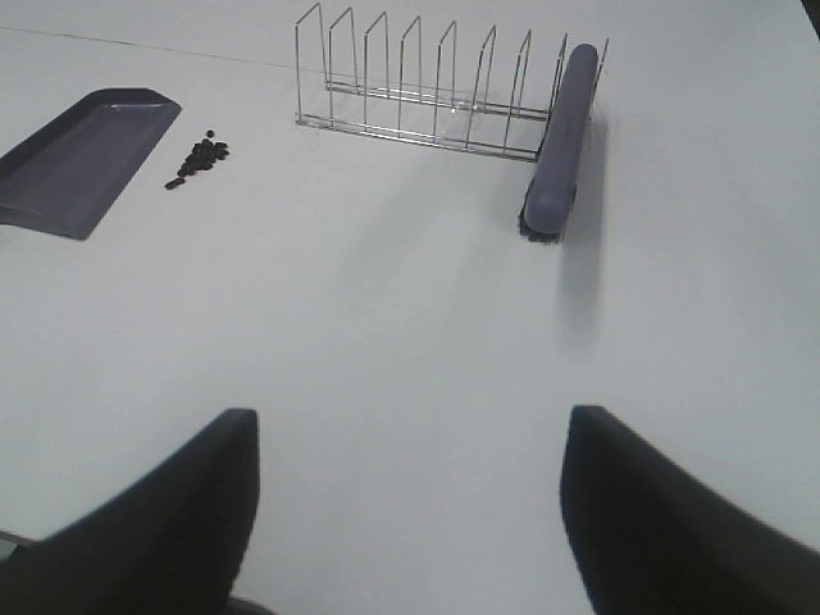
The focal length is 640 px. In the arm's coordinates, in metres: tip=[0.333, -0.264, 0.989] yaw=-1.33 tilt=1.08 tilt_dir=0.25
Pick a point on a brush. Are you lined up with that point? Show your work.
Brush: pixel (560, 135)
Spot straight below the gripper: below the image
Offset right in the image ≈ 0.122 m
Offset up in the image ≈ 0.357 m
Image right, in the arm's axes = (cos(yaw), sin(yaw)) = (cos(-1.33), sin(-1.33)) = (0.238, -0.971)
Image up, in the arm's axes = (-sin(yaw), cos(yaw)) = (0.971, 0.238)
Move = offset right · image right + offset up · image up = 0.122 · (0.238, -0.971) + 0.357 · (0.971, 0.238) = (0.376, -0.033) m
Target = tip + move = (0.333, -0.264) + (0.376, -0.033) = (0.709, -0.297) m
Length of the move = √(0.376² + (-0.033)²) = 0.377 m
Lined up (within 0.02 m)? 0.377 ≥ 0.02, so no
